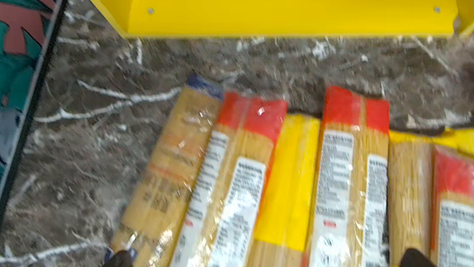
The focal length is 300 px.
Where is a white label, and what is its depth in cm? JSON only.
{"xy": [229, 252], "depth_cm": 30.7}
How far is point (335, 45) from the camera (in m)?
0.436
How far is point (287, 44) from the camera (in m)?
0.439
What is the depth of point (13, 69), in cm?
44.4
